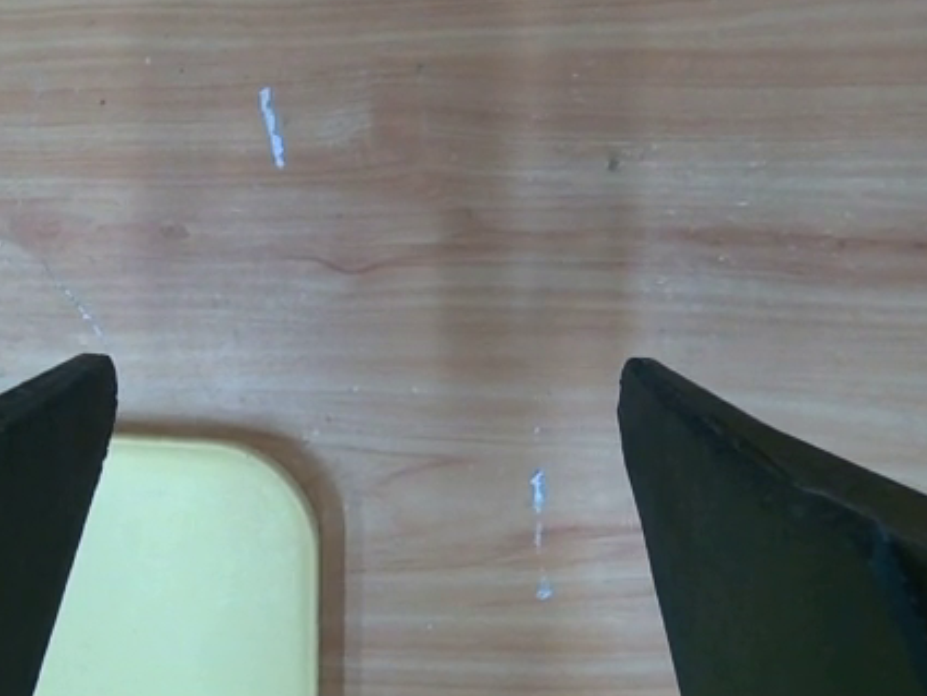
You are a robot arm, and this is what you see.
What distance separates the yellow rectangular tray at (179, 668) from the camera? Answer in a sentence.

The yellow rectangular tray appears at a camera distance of 0.282 m.

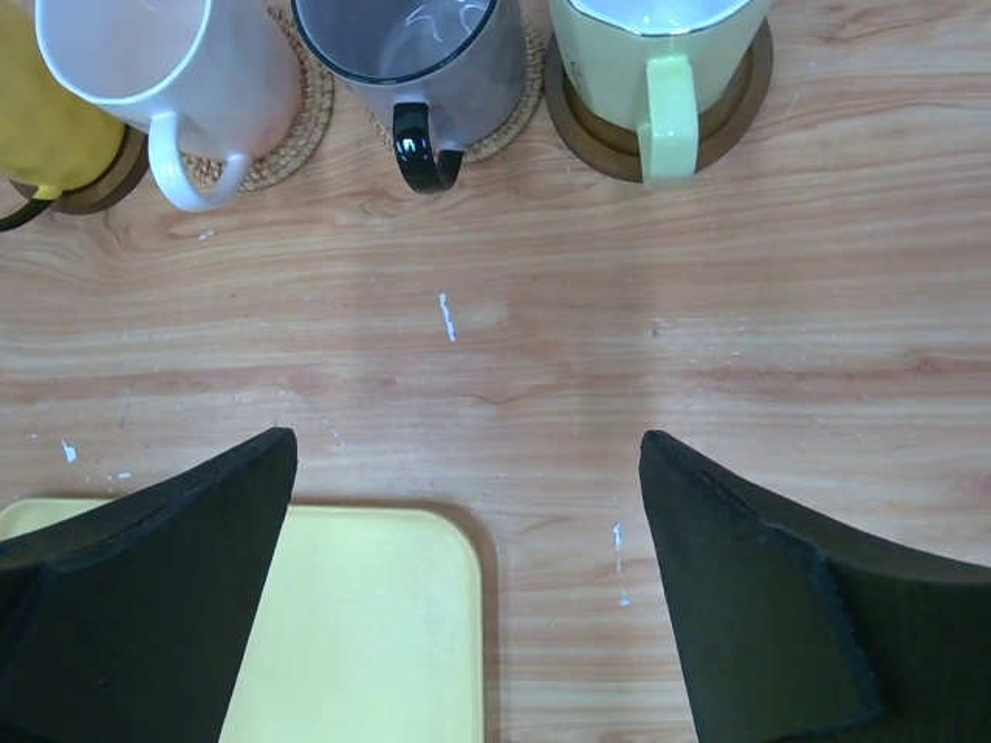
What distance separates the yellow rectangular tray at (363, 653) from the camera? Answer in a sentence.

The yellow rectangular tray appears at a camera distance of 0.322 m.

